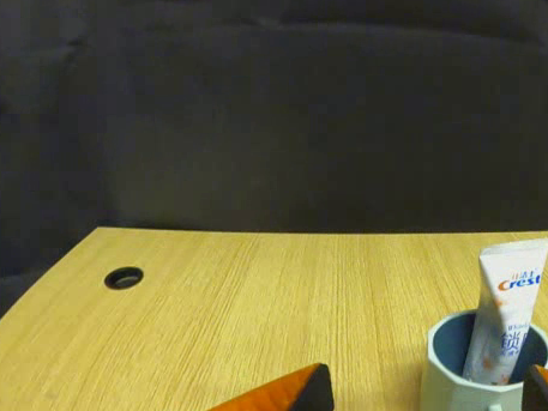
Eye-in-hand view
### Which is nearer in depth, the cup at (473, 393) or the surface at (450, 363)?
the cup at (473, 393)

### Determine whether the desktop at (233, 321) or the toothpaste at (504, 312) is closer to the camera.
The toothpaste, it seems.

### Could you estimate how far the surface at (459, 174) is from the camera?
About 46.1 cm.

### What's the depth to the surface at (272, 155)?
That's 51.6 cm.

